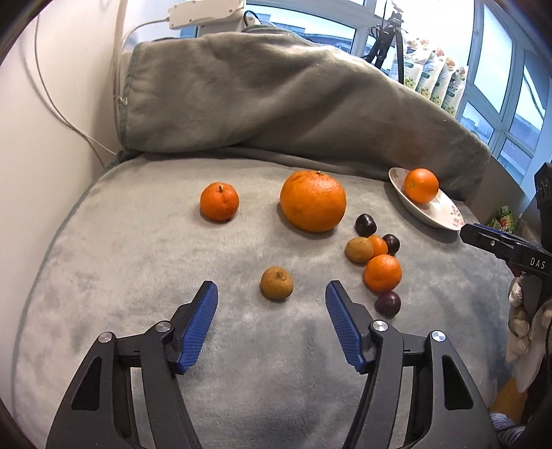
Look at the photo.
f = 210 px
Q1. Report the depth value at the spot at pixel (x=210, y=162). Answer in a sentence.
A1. Seen from the camera, the spot at pixel (x=210, y=162) lies at a depth of 30 centimeters.

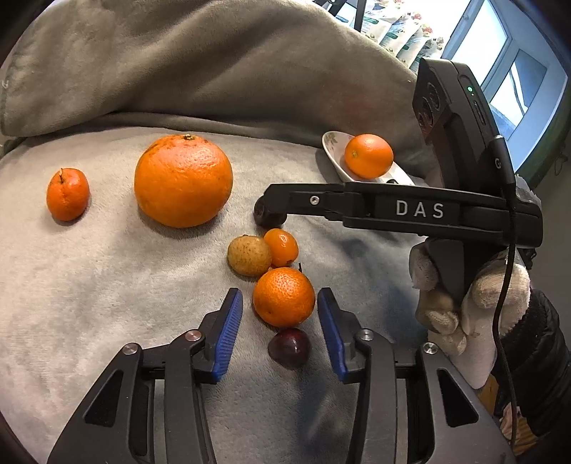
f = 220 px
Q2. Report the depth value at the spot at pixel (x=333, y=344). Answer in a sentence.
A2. Seen from the camera, the spot at pixel (x=333, y=344) lies at a depth of 8 centimeters.

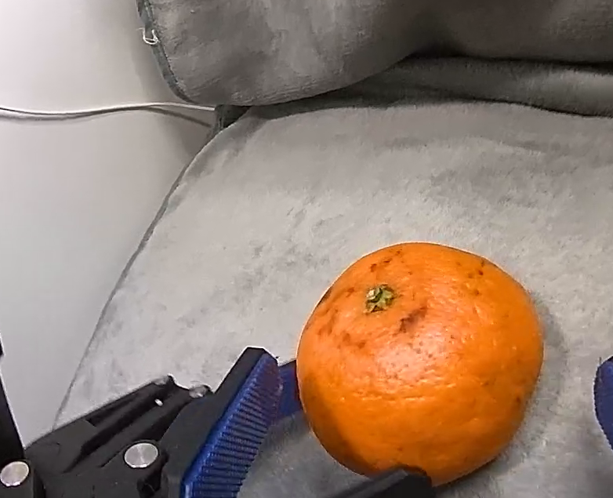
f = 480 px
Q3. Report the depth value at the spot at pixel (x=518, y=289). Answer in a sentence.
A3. Seen from the camera, the spot at pixel (x=518, y=289) lies at a depth of 12 centimeters.

